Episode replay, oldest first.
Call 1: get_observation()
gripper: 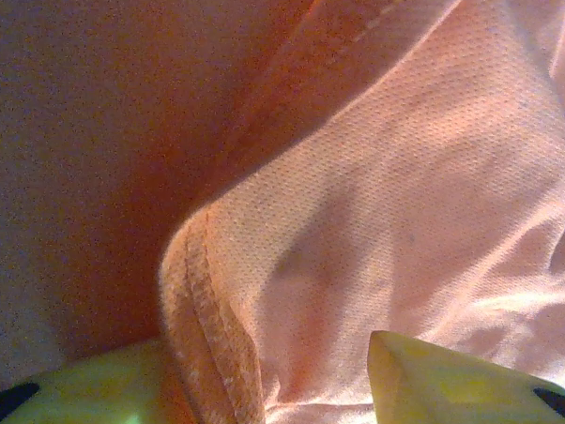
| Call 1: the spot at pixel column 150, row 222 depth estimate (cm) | 8 |
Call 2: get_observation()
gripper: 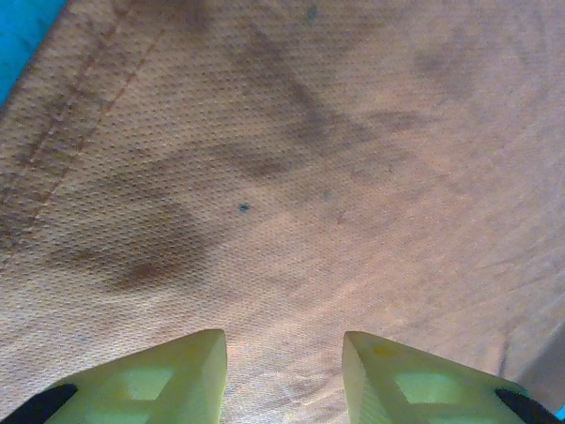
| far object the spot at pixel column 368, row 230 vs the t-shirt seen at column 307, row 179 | spot at pixel column 368, row 230 |
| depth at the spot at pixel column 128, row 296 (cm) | 10 |
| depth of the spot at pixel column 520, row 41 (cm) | 12 |
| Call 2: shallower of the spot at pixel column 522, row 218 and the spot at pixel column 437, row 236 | spot at pixel column 437, row 236 |
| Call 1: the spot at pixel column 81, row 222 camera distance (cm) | 8 |
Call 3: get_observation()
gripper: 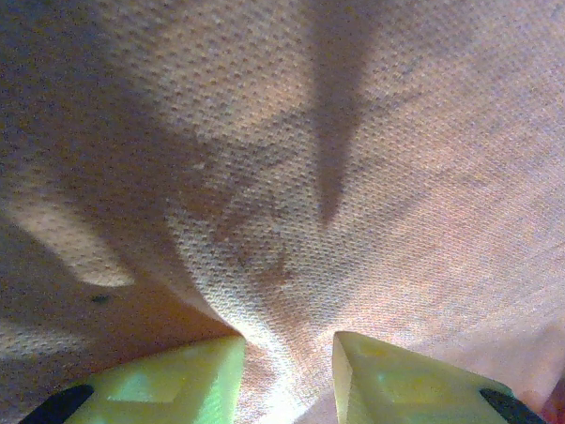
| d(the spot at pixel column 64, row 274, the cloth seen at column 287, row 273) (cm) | 4 |
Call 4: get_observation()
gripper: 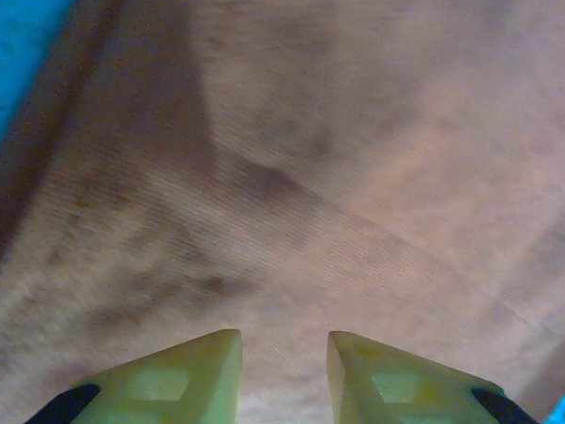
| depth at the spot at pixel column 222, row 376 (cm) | 7 |
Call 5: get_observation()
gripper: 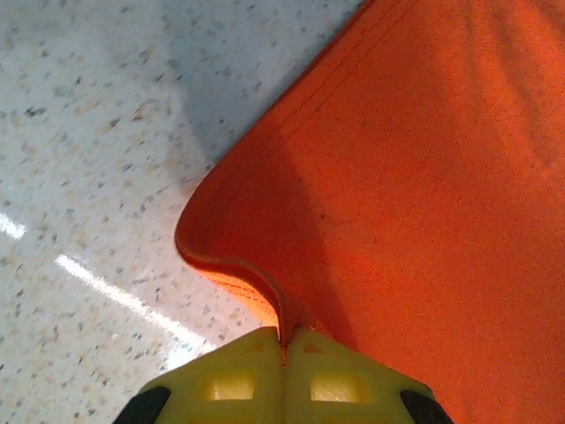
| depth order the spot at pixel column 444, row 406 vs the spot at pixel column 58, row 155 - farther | spot at pixel column 444, row 406 |
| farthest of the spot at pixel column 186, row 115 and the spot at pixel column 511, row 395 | spot at pixel column 511, row 395 |
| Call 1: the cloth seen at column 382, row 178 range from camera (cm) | 10 |
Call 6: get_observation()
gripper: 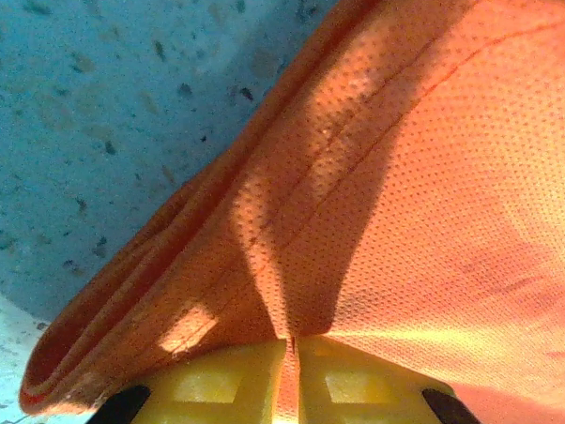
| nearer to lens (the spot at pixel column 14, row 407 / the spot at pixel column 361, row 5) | spot at pixel column 361, row 5 |
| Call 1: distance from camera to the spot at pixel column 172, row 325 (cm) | 8 |
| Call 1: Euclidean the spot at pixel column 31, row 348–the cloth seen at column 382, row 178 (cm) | 9 |
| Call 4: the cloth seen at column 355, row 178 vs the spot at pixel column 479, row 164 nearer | cloth seen at column 355, row 178 |
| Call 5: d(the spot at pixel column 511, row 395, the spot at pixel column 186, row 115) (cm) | 31 |
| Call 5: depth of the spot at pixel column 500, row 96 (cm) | 19 |
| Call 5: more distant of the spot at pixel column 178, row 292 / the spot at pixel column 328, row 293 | spot at pixel column 328, row 293 |
